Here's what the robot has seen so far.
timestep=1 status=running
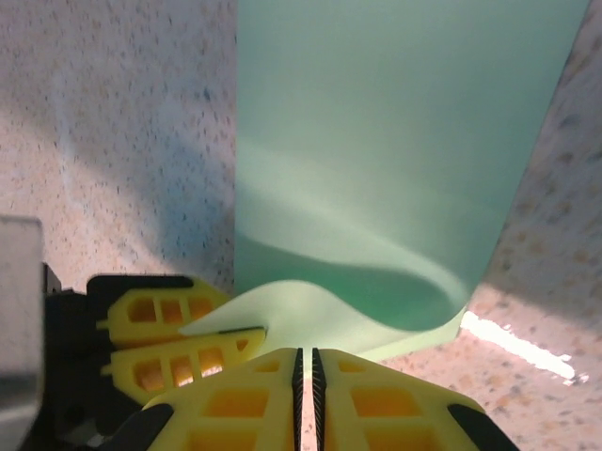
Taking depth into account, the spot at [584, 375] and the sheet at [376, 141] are 8.5 centimeters apart.
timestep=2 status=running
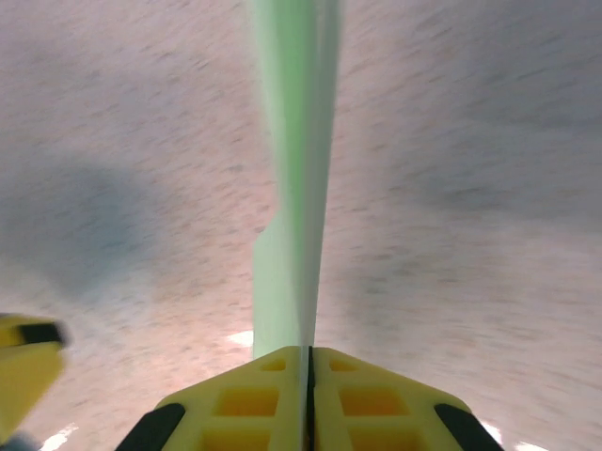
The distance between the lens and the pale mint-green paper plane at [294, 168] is 20.7 centimeters.
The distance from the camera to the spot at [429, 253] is 17.7 centimeters.
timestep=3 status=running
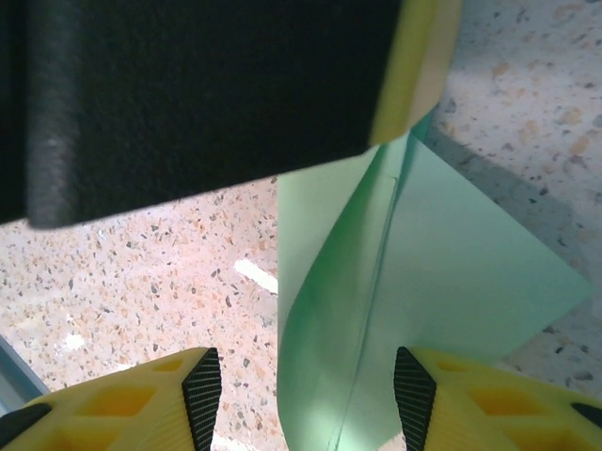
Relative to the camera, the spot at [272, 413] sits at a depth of 12.9 centimeters.
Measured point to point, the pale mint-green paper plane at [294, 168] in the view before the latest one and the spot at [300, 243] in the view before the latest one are 4.2 centimeters apart.
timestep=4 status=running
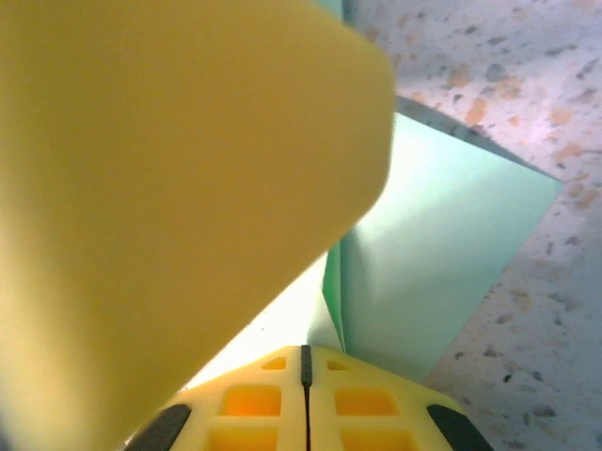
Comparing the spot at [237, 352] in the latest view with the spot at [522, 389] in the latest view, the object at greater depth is the spot at [237, 352] in the latest view.
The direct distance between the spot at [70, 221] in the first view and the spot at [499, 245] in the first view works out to 27.5 centimeters.
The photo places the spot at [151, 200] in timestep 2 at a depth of 23.9 centimeters.
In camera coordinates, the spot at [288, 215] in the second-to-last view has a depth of 11.9 centimeters.
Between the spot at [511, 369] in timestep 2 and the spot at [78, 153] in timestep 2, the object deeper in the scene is the spot at [78, 153] in timestep 2.
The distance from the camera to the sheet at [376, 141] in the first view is 11.2 centimeters.
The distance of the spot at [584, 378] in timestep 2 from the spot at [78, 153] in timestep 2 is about 32.3 centimeters.
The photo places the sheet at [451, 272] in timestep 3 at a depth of 9.8 centimeters.
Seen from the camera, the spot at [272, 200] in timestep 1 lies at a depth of 14.3 centimeters.
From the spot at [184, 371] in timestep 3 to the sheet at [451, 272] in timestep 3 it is 7.0 centimeters.
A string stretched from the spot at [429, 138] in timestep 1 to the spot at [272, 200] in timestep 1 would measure 6.4 centimeters.
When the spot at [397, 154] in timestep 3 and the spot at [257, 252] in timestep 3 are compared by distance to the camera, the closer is the spot at [397, 154] in timestep 3.
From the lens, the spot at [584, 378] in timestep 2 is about 15.6 centimeters away.
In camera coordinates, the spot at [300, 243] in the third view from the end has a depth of 20.8 centimeters.
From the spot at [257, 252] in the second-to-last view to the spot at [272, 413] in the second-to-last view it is 5.8 centimeters.
